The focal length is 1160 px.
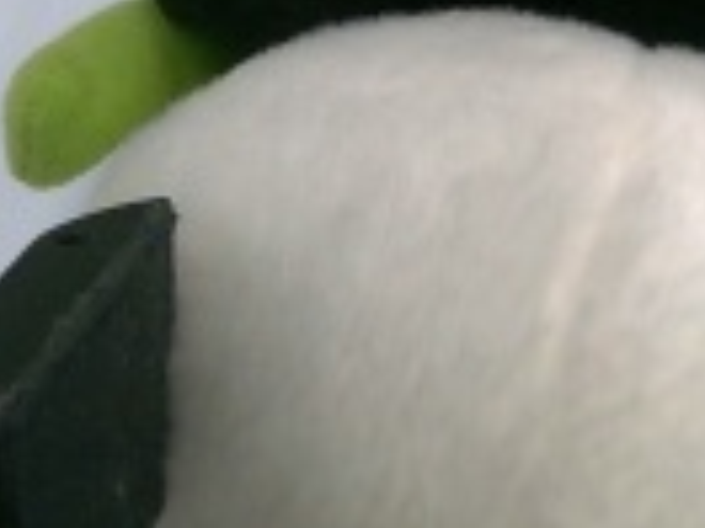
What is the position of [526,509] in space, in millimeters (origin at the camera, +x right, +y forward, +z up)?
(14, 90, -19)

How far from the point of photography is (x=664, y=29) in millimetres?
128

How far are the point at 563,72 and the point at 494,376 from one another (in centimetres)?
4.1

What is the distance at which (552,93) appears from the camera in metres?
0.108

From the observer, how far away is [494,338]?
0.092 m

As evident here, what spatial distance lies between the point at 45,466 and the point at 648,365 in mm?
45

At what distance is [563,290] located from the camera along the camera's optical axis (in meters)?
0.092

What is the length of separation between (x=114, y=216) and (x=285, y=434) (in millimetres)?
23

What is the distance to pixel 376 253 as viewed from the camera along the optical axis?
98 mm

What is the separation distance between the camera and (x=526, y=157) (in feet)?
0.315

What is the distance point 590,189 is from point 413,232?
0.049 ft

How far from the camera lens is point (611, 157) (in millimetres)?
94

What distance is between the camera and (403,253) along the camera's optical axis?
0.317ft

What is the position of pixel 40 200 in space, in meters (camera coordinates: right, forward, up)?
(-0.066, 0.255, 0.014)

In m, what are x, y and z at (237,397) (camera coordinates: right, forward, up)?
(-0.009, 0.100, -0.011)

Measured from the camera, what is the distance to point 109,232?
9.3 cm
